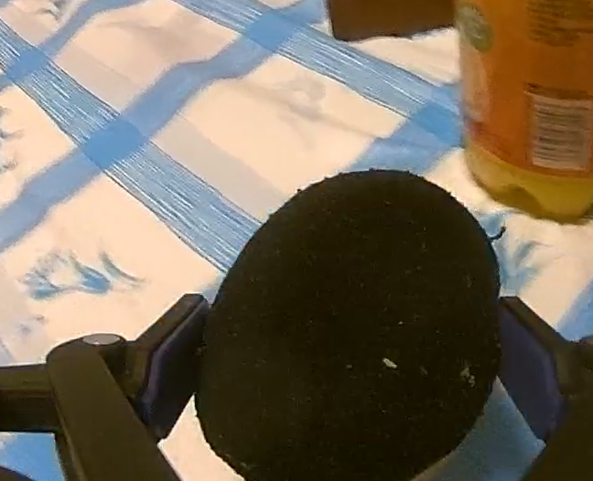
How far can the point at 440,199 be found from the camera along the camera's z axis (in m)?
0.15

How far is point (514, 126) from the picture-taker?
0.23 metres

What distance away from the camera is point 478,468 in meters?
0.20

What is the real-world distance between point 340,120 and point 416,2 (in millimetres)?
78

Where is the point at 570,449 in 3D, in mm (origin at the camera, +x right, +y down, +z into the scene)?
(30, 25, 70)

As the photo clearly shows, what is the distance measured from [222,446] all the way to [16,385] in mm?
48

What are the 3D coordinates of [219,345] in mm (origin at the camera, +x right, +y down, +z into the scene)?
(-15, 21, 134)

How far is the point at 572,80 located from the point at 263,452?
0.15 m

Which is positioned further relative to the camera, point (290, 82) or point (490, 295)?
point (290, 82)

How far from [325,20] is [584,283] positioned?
0.21 metres

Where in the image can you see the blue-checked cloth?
[2,112]

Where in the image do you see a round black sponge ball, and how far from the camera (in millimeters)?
(351, 342), 129 millimeters

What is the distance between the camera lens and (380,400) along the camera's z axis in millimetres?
125

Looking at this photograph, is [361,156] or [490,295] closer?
[490,295]

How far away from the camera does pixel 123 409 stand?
0.09m

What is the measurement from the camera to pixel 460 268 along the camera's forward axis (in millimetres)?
141

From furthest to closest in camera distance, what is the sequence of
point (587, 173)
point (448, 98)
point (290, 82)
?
point (290, 82)
point (448, 98)
point (587, 173)

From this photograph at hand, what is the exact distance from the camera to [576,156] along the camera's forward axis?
226 millimetres

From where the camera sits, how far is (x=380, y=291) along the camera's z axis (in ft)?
0.44
